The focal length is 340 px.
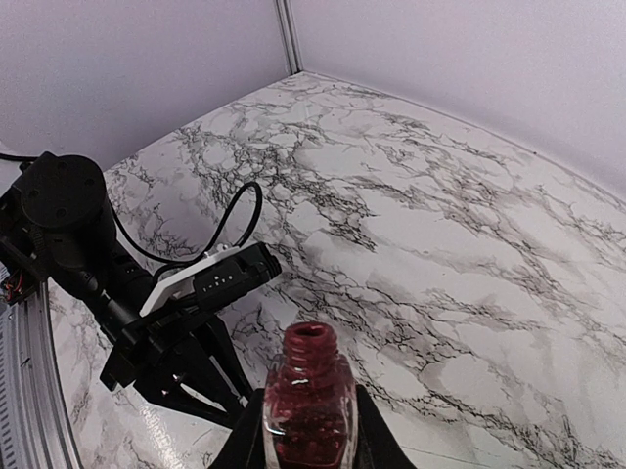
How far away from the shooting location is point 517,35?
0.380 m

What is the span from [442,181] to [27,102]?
0.777 m

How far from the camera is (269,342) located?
0.304 m

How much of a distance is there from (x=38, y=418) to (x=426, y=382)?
41.8 centimetres

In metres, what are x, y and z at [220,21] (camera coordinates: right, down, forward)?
(-0.201, -0.502, 0.680)

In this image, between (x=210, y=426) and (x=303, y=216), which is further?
(x=303, y=216)

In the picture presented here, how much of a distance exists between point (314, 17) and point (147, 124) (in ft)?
1.546

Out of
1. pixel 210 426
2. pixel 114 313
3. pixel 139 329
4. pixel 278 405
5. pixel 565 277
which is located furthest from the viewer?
pixel 565 277

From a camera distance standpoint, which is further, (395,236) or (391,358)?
(395,236)

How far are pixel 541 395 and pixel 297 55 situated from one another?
0.902 metres

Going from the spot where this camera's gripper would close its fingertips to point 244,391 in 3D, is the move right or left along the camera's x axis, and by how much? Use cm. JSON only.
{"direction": "left", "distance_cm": 4.5}

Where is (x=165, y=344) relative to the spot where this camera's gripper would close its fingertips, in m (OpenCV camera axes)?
(-0.087, 0.018, 0.096)

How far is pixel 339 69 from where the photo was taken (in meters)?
0.743

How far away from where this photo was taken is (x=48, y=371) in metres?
0.304

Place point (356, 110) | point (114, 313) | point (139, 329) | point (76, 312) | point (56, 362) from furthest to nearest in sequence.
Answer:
point (356, 110) → point (76, 312) → point (56, 362) → point (114, 313) → point (139, 329)

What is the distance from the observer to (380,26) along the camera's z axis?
1.899 feet

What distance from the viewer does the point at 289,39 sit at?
80.3 centimetres

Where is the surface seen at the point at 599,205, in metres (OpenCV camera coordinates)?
(0.404, -0.036, 0.340)

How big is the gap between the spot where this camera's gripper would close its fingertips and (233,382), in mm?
155

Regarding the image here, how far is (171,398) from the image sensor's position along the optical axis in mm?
208

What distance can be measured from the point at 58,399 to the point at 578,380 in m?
0.530

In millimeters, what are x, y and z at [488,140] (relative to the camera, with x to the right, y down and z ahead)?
(296, -148, 476)

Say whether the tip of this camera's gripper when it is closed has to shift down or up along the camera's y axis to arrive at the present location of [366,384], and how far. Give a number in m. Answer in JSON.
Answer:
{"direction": "down", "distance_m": 0.076}

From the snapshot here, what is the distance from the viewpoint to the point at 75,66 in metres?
0.526

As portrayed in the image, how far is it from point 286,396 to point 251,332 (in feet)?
0.843

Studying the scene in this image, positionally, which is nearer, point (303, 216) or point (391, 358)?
point (391, 358)

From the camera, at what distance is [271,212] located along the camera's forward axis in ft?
1.425
